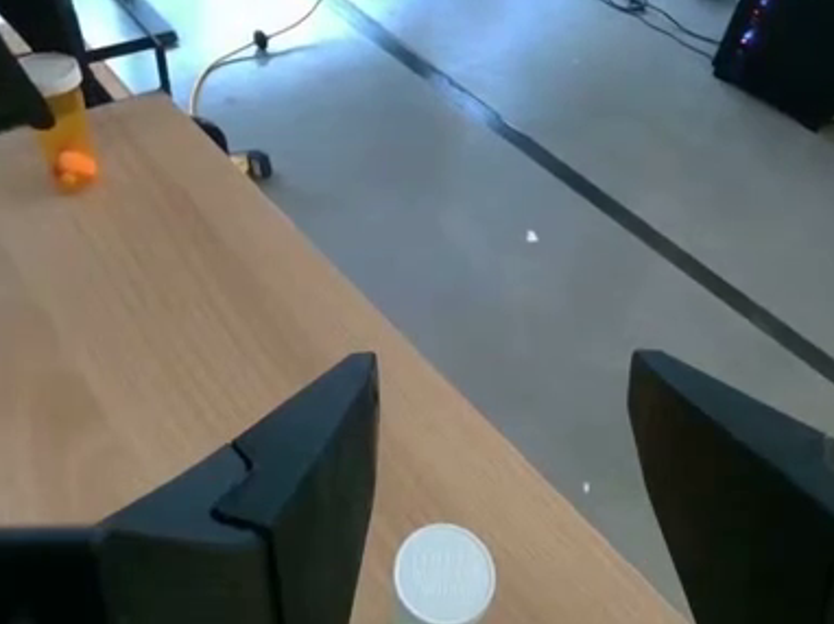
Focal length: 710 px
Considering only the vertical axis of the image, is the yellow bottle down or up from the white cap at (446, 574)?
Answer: Up
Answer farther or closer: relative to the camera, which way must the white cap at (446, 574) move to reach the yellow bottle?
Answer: Farther
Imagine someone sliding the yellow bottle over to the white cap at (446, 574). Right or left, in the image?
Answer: Right
